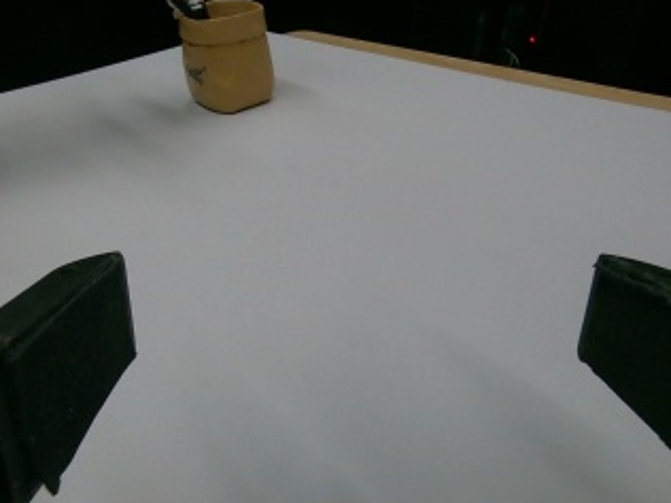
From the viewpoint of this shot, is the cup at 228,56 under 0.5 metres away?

Yes.

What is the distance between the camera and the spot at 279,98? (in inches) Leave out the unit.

16.4

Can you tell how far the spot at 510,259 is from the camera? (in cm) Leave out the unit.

22.6

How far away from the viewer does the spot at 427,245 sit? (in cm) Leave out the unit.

23.7

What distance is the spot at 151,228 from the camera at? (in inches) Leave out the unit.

10.3

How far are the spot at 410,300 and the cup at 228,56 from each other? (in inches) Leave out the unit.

10.6

